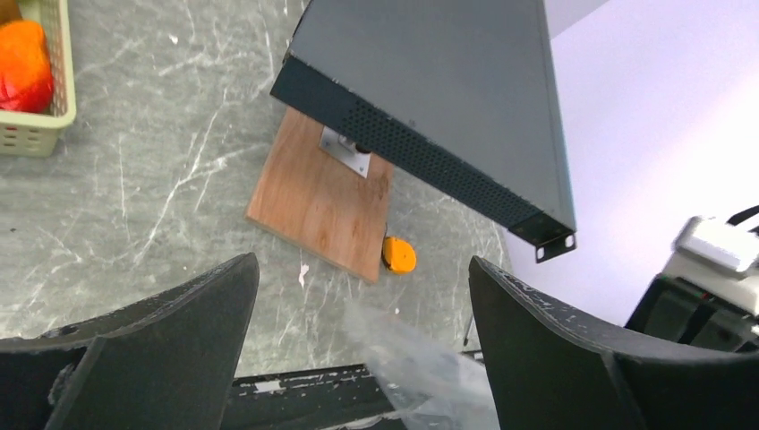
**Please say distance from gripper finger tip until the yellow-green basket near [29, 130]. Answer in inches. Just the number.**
13.5

